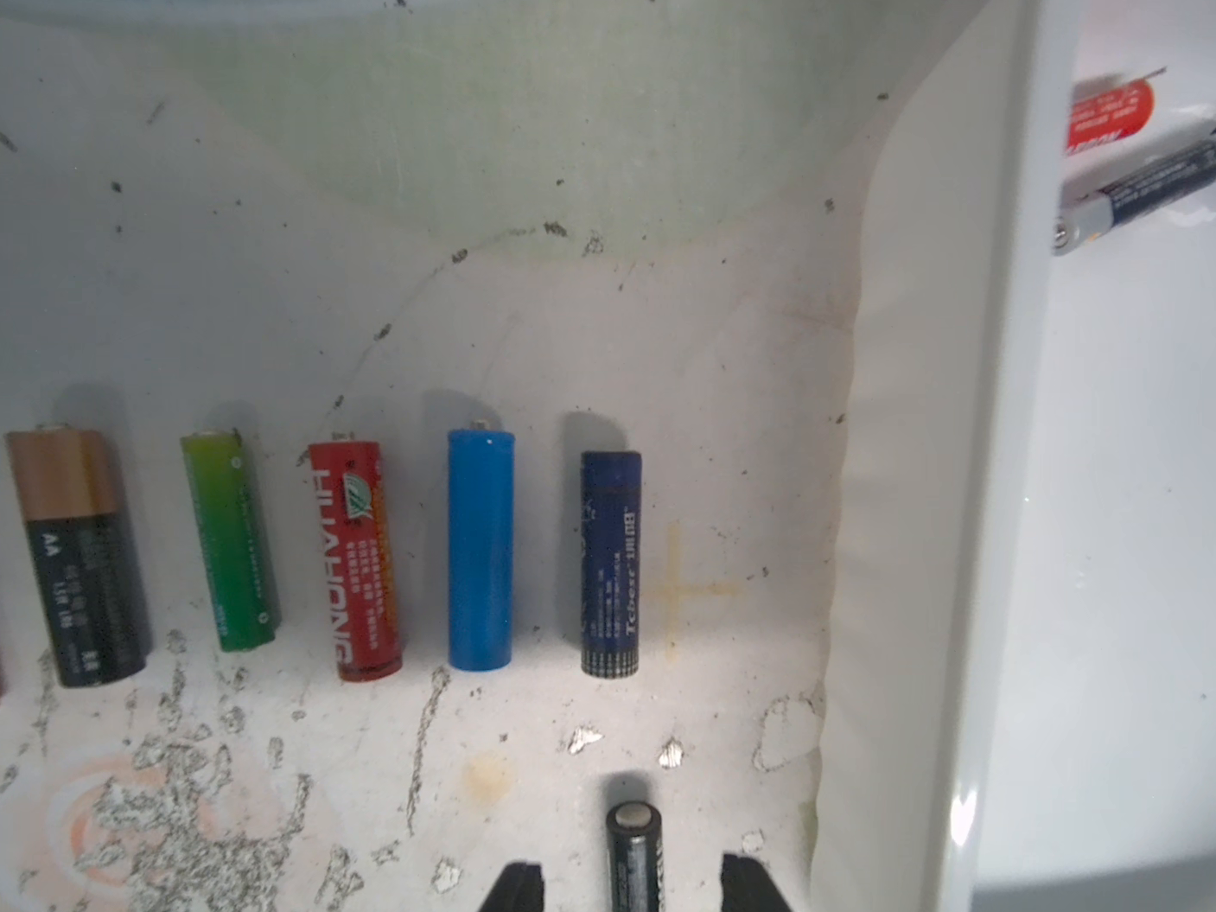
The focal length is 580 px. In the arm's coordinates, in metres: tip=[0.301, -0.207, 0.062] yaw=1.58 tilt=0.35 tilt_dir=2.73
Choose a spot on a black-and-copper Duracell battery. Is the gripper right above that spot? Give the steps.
Black-and-copper Duracell battery: pixel (58, 456)
Where the gripper would land: (603, 717)
Gap right in the image ≈ -0.104 m
Gap up in the image ≈ 0.061 m
Image right, in the arm's axes = (cos(yaw), sin(yaw)) = (cos(1.58), sin(1.58)) = (-0.009, 1.000)
Image up, in the arm's axes = (-sin(yaw), cos(yaw)) = (-1.000, -0.009)
Move = gap right × image right + gap up × image up = -0.104 × (-0.009, 1.000) + 0.061 × (-1.000, -0.009) = (-0.060, -0.105) m
New position = tip + move = (0.301, -0.207) + (-0.060, -0.105) = (0.241, -0.312) m
Distance to move = √((-0.060)² + (-0.105)²) = 0.121 m
Lined up (within 0.02 m)? 0.121 ≥ 0.02, so no
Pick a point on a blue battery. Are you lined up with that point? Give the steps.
Blue battery: pixel (611, 471)
Where the gripper would land: (603, 717)
Gap right in the image ≈ 0.002 m
Gap up in the image ≈ 0.057 m
Image right, in the arm's axes = (cos(yaw), sin(yaw)) = (cos(1.58), sin(1.58)) = (-0.009, 1.000)
Image up, in the arm's axes = (-sin(yaw), cos(yaw)) = (-1.000, -0.009)
Move = gap right × image right + gap up × image up = 0.002 × (-0.009, 1.000) + 0.057 × (-1.000, -0.009) = (-0.057, 0.001) m
New position = tip + move = (0.301, -0.207) + (-0.057, 0.001) = (0.244, -0.206) m
Distance to move = √((-0.057)² + 0.001²) = 0.057 m
Lined up (within 0.02 m)? 0.057 ≥ 0.02, so no
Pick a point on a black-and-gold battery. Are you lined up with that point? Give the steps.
Black-and-gold battery: pixel (634, 820)
Where the gripper would land: (603, 717)
Gap right in the image ≈ 0.007 m
Gap up in the image ≈ -0.021 m
Image right, in the arm's axes = (cos(yaw), sin(yaw)) = (cos(1.58), sin(1.58)) = (-0.009, 1.000)
Image up, in the arm's axes = (-sin(yaw), cos(yaw)) = (-1.000, -0.009)
Move = gap right × image right + gap up × image up = 0.007 × (-0.009, 1.000) + (-0.021) × (-1.000, -0.009) = (0.021, 0.007) m
New position = tip + move = (0.301, -0.207) + (0.021, 0.007) = (0.322, -0.200) m
Distance to move = √(0.021² + 0.007²) = 0.022 m
Lined up (within 0.02 m)? 0.022 ≥ 0.02, so no
